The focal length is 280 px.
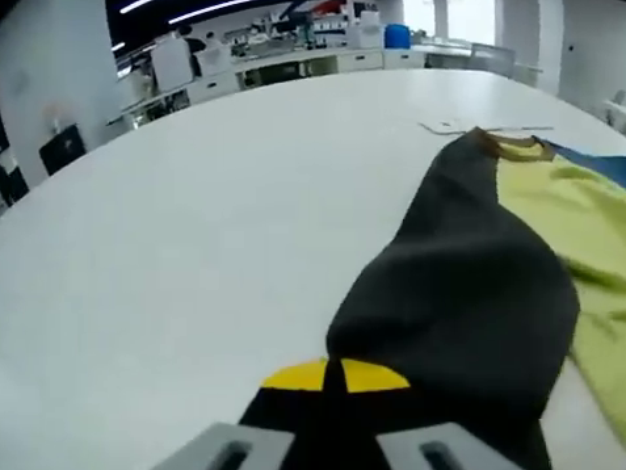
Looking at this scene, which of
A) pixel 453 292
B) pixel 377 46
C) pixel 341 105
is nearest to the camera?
pixel 453 292

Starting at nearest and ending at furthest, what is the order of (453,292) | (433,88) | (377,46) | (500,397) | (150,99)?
(500,397) → (453,292) → (433,88) → (150,99) → (377,46)

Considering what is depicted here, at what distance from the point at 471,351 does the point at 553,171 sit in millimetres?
267

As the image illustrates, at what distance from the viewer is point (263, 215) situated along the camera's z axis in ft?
0.757

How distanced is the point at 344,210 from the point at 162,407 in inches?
7.46

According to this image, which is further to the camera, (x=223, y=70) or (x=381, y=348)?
(x=223, y=70)

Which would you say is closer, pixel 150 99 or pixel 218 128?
pixel 218 128

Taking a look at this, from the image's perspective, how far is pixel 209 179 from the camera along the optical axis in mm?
307

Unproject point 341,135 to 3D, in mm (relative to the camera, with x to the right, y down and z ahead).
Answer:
(36, -130, 345)

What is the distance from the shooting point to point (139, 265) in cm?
20.6

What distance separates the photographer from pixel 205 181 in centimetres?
30.2

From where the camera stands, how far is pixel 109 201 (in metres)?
0.331

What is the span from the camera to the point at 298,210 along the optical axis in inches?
9.00

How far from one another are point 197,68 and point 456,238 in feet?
7.736

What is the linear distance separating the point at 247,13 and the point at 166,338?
653.5cm

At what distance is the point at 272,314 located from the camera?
0.154 meters

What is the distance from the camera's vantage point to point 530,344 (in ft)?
0.329

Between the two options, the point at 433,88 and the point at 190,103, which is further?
the point at 190,103

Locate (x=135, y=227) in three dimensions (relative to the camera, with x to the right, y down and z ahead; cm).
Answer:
(-19.2, -0.9, 25.5)

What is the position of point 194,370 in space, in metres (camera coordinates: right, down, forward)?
(-0.067, 0.074, 0.130)

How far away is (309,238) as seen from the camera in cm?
20.0

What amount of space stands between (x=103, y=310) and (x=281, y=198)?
186 mm

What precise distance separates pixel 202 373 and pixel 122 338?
0.077m
